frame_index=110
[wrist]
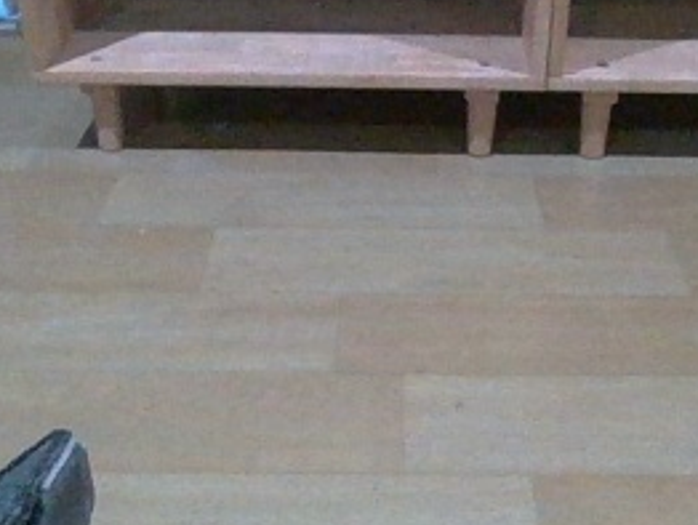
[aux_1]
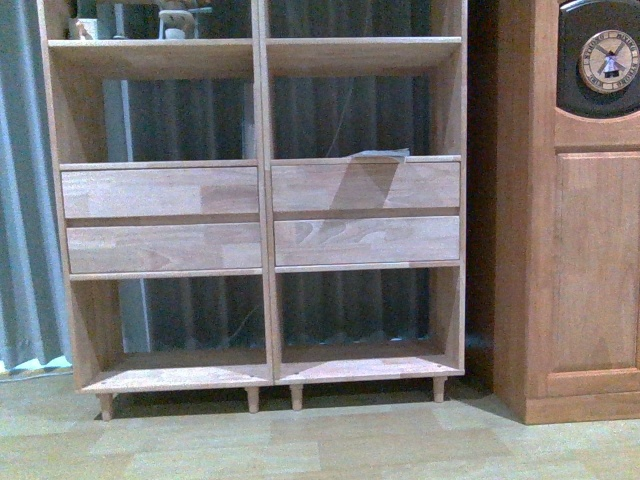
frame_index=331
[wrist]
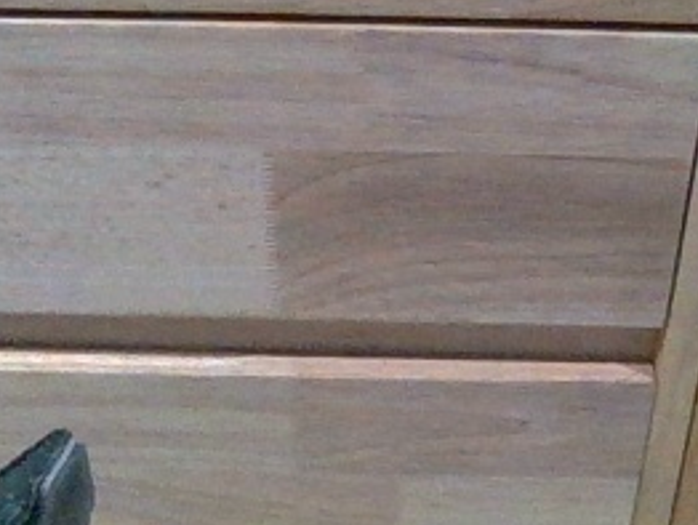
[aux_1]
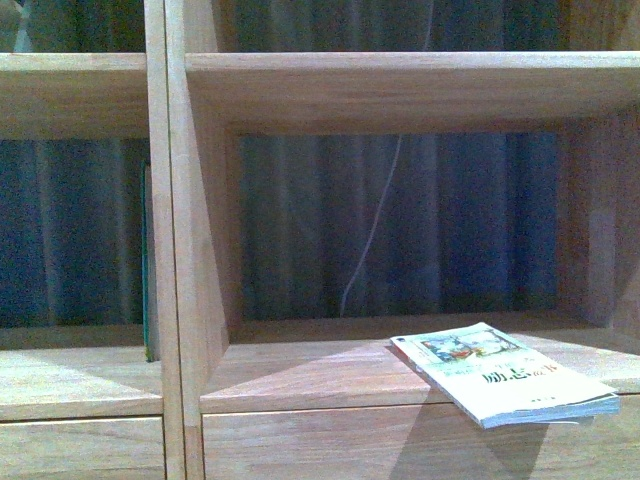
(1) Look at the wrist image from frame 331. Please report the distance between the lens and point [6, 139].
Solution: Its depth is about 41.7 cm.
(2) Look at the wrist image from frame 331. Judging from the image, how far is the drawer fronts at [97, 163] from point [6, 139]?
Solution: Around 3.5 cm, point to point.
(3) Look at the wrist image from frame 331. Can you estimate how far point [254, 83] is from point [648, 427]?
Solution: The distance is about 23.5 cm.
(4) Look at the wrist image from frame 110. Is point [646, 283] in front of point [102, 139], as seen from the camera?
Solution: Yes
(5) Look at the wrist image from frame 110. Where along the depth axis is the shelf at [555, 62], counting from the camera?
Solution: It's 125.9 cm away.
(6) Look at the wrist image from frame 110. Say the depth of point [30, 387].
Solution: Close to 91.5 cm.
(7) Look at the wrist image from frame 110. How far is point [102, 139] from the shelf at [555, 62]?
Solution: About 55.2 cm, straight-line.
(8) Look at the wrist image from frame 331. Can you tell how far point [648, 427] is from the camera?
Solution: That's 47.5 cm.
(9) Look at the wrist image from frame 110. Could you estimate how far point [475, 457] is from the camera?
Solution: About 83.3 cm from the camera.
